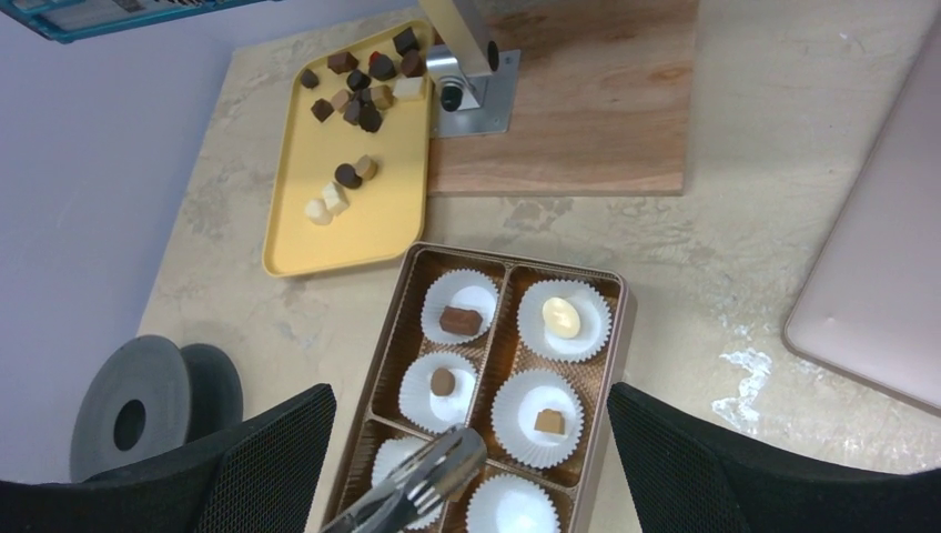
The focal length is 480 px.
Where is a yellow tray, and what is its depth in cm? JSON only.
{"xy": [374, 230], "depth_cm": 52.1}
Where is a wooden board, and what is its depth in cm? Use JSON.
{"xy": [593, 141], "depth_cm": 44.6}
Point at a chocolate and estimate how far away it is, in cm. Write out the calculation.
Pixel: (462, 321)
Endpoints: (441, 318), (480, 325)
Apparent size = √((480 − 441)² + (325 − 318)²) = 40 px
Real size ≈ 3.7 cm
Depth = focal length × real size ÷ apparent size = 480 × 3.7 ÷ 40 = 44.4 cm
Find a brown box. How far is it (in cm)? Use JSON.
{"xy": [495, 352], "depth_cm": 40.0}
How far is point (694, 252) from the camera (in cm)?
39.1
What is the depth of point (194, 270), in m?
0.665
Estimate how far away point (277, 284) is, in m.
0.583
